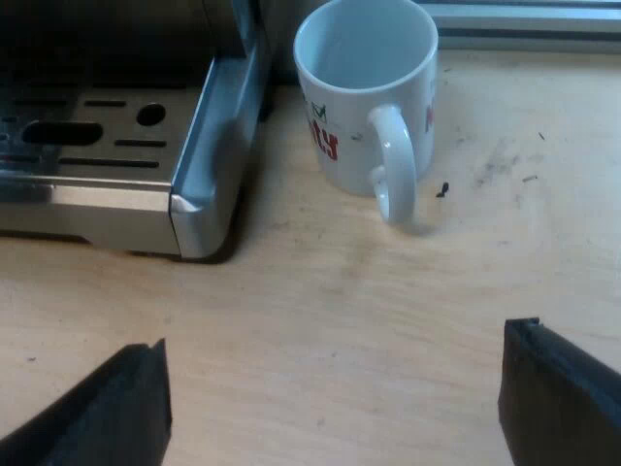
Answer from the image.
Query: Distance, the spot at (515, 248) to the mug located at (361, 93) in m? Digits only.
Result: 0.14
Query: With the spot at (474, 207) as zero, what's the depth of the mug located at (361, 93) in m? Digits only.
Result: -0.07
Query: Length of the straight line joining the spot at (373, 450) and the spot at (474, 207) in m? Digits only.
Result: 0.17
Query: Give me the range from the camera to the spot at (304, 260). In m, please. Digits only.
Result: 0.38
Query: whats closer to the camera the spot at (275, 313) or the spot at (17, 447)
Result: spot at (17, 447)
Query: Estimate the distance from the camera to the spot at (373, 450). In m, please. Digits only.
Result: 0.31
